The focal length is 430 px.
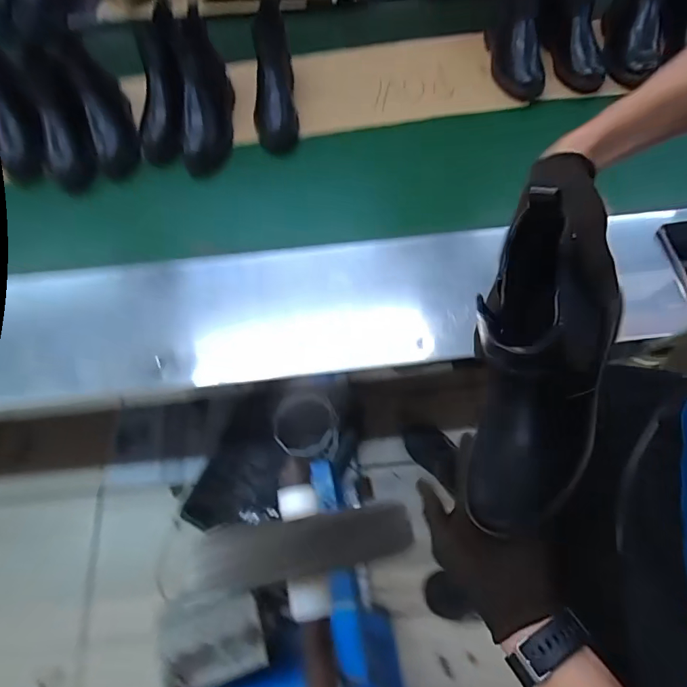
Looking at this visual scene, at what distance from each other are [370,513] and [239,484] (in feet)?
2.523

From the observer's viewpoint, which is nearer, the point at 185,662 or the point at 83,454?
the point at 185,662

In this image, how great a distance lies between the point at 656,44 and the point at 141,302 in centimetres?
108.6

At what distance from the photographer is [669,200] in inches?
29.84

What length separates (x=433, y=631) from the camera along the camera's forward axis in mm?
1156

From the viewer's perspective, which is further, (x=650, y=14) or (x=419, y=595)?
(x=419, y=595)

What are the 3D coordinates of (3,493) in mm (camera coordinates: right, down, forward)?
(-980, 433, 1239)

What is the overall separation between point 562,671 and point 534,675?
2.1 centimetres

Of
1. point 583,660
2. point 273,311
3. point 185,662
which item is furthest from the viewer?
point 185,662

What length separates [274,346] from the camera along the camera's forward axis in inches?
29.50

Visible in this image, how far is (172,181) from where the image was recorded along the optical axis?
2.864 ft

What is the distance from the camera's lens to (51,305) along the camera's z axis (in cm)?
69.4

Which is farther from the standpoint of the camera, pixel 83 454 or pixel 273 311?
pixel 83 454

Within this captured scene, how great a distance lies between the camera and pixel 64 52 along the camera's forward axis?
0.806 meters

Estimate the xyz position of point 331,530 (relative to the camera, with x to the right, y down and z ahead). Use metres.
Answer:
(-0.011, 0.178, 0.409)

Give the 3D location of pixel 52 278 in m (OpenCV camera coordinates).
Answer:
(-0.487, -0.108, 0.718)

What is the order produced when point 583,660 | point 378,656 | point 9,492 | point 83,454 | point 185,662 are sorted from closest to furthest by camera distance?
point 583,660 < point 185,662 < point 378,656 < point 9,492 < point 83,454

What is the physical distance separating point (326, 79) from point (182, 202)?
45.9cm

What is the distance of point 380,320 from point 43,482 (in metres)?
1.190

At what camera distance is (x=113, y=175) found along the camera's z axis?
0.840 meters

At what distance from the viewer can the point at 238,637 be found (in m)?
0.888

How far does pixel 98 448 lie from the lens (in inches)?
59.35
